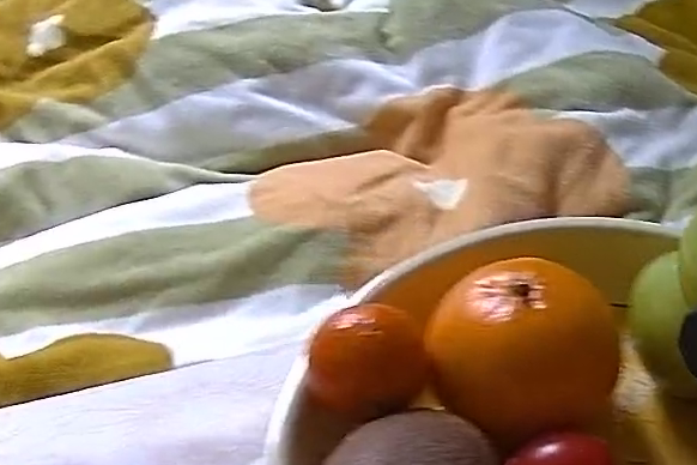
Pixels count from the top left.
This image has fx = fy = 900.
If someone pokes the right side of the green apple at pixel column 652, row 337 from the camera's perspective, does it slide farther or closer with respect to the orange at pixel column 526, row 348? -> closer
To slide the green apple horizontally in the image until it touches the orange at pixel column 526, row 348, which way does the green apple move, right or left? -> left
